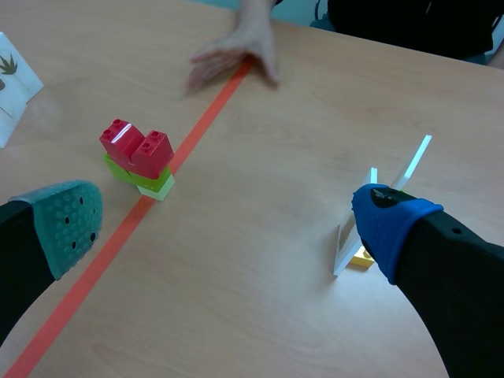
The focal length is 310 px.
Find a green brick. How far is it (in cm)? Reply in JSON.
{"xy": [120, 173], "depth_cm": 37.1}
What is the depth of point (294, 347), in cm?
30.0
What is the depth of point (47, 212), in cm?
8.4
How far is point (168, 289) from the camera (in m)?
0.329
